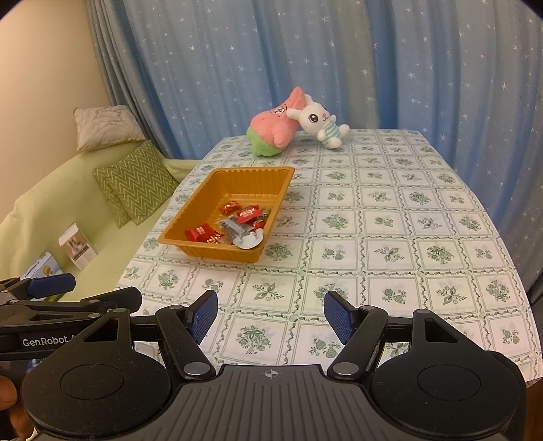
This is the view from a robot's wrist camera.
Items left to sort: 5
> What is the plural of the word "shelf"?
Shelves
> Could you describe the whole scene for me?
A table with a white, leaf-patterned cover holds an orange tray with a few small packets in it, and two plush toys sit at the far end. Blue-grey curtains hang behind the table, and a pale green sofa with cushions is on the left. Black gripper parts are visible at the bottom of the view.
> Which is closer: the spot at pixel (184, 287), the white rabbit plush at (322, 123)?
The spot at pixel (184, 287)
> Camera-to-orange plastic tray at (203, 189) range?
About 57.6 cm
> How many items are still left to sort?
5 items
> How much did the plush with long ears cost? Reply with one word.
Unknown
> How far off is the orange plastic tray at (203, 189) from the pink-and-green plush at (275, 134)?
About 27.4 cm
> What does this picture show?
It shows a robot gripper's view of a table with a leaf-patterned cover, an orange tray of small packets and two plush toys, next to a pale green sofa.
